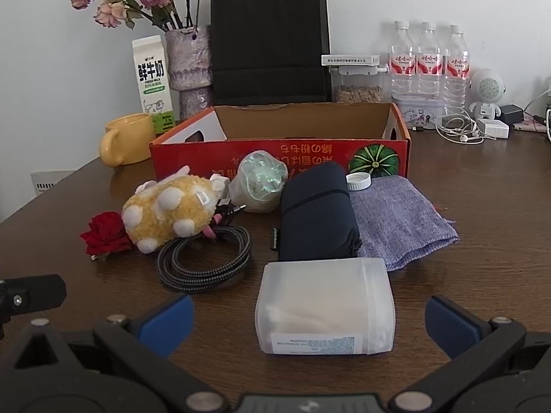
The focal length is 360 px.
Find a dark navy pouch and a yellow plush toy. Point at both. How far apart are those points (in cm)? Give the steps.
Dark navy pouch: at (317, 212), depth: about 30.6 cm
Yellow plush toy: at (172, 212), depth: about 29.8 cm
Gap across the image: about 12.8 cm
Depth gap = 30.6 - 29.8 = 0.8 cm
Distance = sqrt(gap across the image^2 + depth gap^2) = sqrt(12.8^2 + 0.8^2) = 12.8 cm
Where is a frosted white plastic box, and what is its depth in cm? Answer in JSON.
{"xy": [324, 312], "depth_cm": 20.5}
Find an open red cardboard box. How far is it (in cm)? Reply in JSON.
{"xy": [281, 150], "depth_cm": 40.9}
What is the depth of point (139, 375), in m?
0.061
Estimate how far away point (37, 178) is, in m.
1.143
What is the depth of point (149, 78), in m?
0.705
